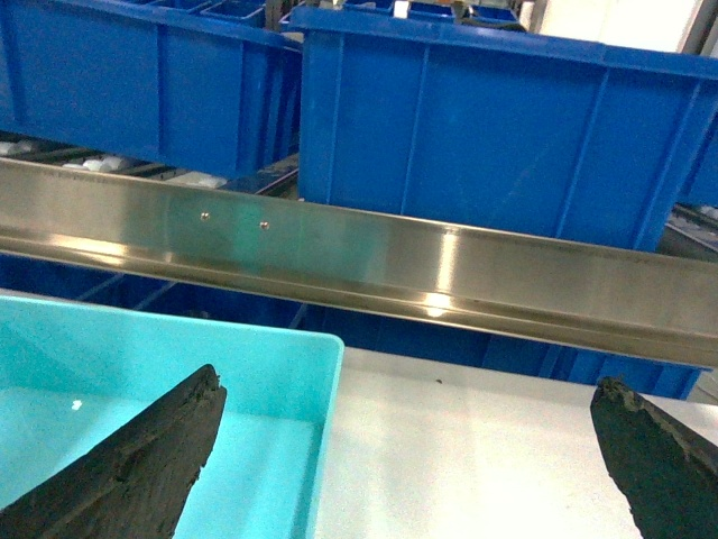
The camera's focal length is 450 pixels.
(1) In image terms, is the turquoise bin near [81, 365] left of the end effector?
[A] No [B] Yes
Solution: [B] Yes
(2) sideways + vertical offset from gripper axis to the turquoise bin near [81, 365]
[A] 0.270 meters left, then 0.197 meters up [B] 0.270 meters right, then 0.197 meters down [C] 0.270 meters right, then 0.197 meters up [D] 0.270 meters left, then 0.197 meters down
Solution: [D] 0.270 meters left, then 0.197 meters down
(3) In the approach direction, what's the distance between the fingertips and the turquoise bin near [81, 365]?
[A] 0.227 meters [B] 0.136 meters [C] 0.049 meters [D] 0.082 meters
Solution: [A] 0.227 meters
